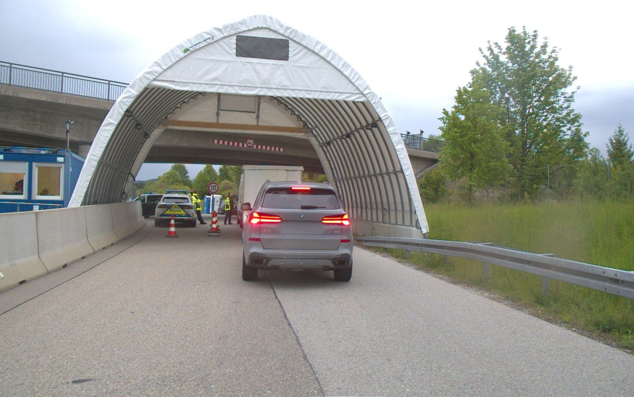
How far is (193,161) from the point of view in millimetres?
48282

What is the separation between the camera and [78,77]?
30.6m

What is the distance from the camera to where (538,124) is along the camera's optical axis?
1237 inches

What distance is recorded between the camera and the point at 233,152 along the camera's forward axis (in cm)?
4495

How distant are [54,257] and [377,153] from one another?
1210 cm

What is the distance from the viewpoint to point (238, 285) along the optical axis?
30.6 ft

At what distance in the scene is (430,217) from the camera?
1986 cm

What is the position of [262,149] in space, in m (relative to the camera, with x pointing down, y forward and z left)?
(-3.47, 40.65, 3.99)

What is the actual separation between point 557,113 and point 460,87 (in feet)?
29.0

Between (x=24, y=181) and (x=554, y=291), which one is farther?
(x=24, y=181)

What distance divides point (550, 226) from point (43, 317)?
36.2 feet

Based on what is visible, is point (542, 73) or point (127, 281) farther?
point (542, 73)

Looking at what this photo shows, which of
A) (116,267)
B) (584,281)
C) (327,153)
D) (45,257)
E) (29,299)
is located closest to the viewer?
(584,281)

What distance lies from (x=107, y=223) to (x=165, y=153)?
2557 cm

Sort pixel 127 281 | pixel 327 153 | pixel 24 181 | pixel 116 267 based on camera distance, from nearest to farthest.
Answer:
pixel 127 281, pixel 116 267, pixel 24 181, pixel 327 153

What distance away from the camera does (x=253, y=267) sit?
9.61 metres

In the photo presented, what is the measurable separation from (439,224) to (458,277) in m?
7.56

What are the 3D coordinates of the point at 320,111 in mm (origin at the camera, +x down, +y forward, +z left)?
(-3559, 23780, -128)

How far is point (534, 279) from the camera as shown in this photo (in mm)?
9515

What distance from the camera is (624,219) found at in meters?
11.6

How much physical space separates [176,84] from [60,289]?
28.0 feet

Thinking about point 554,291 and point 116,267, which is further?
point 116,267

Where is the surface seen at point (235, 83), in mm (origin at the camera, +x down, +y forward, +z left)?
(-3274, 16484, 2444)
